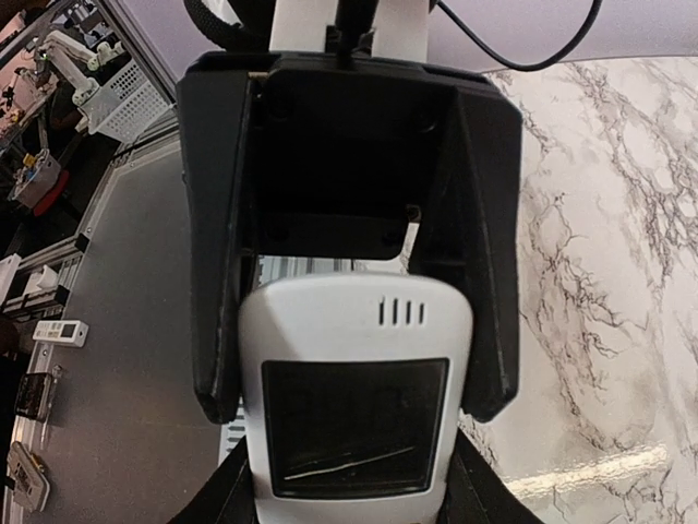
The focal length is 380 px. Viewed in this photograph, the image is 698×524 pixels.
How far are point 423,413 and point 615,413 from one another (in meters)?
0.258

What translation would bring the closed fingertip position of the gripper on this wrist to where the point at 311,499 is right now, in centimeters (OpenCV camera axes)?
(-0.9, 0.1, -2.4)

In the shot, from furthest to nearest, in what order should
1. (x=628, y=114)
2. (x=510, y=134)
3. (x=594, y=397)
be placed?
(x=628, y=114) > (x=594, y=397) > (x=510, y=134)

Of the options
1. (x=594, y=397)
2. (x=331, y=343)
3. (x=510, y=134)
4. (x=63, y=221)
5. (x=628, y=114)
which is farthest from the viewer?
(x=63, y=221)

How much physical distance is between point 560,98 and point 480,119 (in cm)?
43.8

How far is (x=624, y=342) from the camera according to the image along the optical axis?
24.1 centimetres

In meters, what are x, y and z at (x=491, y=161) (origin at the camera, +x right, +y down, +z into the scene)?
(0.036, -0.023, 0.083)

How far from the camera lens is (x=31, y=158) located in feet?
5.266

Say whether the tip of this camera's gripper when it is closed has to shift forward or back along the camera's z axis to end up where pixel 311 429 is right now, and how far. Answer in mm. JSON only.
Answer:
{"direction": "back", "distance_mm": 25}

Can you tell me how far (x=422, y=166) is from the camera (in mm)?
113

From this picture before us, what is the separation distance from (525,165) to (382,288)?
0.373m

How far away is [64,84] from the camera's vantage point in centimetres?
228.7

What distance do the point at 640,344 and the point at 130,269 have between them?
61.4 cm

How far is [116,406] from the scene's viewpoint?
1.214 feet

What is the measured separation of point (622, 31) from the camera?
439 millimetres

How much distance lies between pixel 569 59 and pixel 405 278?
62.3 cm

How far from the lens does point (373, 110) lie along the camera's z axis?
0.099 m

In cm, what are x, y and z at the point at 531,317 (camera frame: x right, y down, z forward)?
(15.9, 4.8, 28.4)

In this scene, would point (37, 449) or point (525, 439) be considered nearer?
point (525, 439)

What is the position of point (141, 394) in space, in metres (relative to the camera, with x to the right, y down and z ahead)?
(-0.227, 0.153, 0.368)

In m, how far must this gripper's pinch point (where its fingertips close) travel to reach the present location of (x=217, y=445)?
0.274

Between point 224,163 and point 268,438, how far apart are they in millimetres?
58

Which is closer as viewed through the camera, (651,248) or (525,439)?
(525,439)

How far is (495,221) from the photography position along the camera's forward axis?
0.077m

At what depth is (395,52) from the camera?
0.414 ft

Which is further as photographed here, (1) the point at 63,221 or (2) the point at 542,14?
(1) the point at 63,221

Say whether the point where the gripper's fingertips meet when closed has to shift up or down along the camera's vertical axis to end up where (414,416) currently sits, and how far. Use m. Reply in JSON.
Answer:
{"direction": "up", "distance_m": 0.020}
